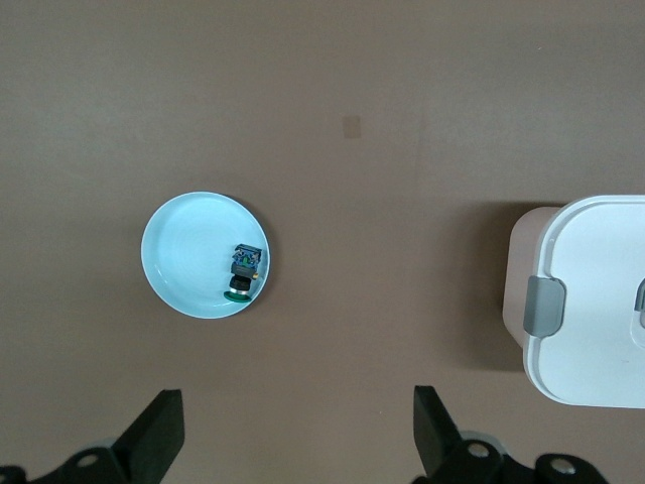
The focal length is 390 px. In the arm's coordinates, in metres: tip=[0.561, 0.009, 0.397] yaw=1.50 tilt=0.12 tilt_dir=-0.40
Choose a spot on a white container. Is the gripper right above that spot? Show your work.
White container: at (595, 303)
Going straight down, the gripper lands at: (329, 234)
Offset right in the picture ≈ 0.287 m
Offset up in the picture ≈ -0.052 m
Picture right, in the arm's axes = (cos(yaw), sin(yaw)) = (cos(1.50), sin(1.50)) = (0.071, 0.997)
Picture up, in the arm's axes = (-sin(yaw), cos(yaw)) = (-0.997, 0.071)
Move = offset right × picture right + offset up × picture up = 0.287 × (0.071, 0.997) + (-0.052) × (-0.997, 0.071) = (0.072, 0.282) m
New position = tip + move = (0.561, 0.009) + (0.072, 0.282) = (0.633, 0.291) m
Distance to move = √(0.072² + 0.282²) = 0.291 m
Lined up (within 0.02 m)? 0.291 ≥ 0.02, so no
